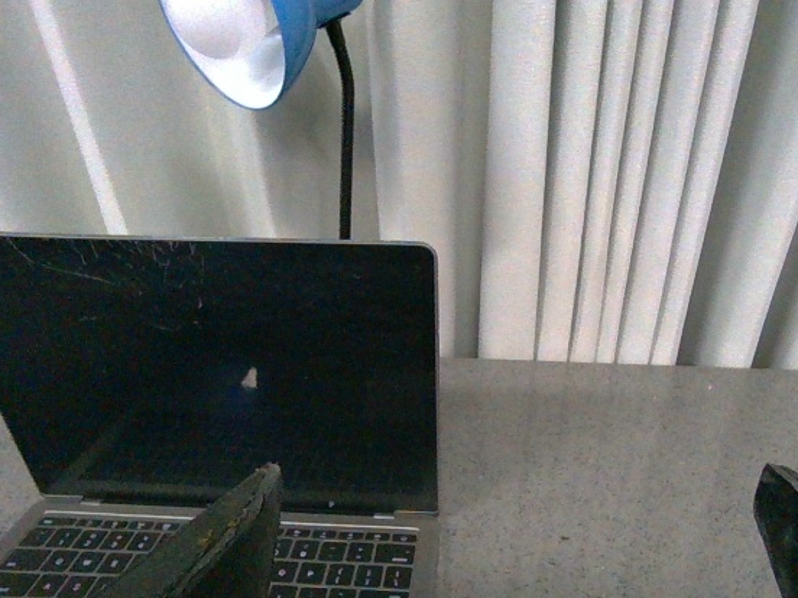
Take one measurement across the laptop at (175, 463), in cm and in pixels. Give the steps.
Physical span ≈ 30.1 cm
Endpoints: (26, 463), (435, 463)
Apparent span = 435 - 26 = 409 px
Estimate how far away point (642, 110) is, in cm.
48.2
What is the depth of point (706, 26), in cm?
43.9
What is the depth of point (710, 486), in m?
0.471
